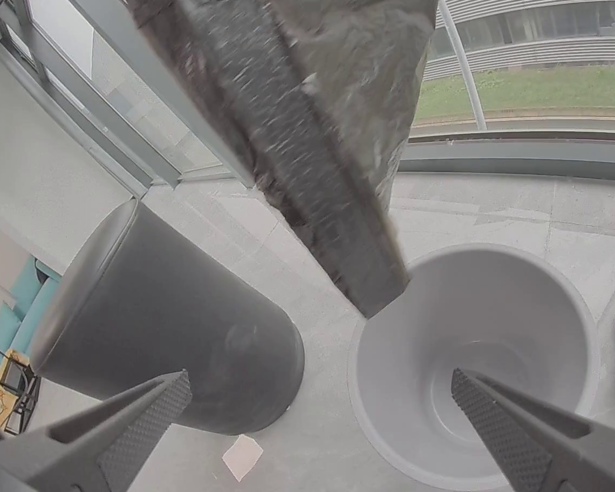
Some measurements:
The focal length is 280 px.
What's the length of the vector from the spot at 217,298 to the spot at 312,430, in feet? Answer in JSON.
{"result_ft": 1.0}

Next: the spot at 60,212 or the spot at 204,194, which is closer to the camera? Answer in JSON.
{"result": "spot at 204,194"}

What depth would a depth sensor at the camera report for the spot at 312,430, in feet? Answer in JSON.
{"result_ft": 1.6}

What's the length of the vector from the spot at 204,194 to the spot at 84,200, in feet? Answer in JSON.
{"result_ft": 8.2}

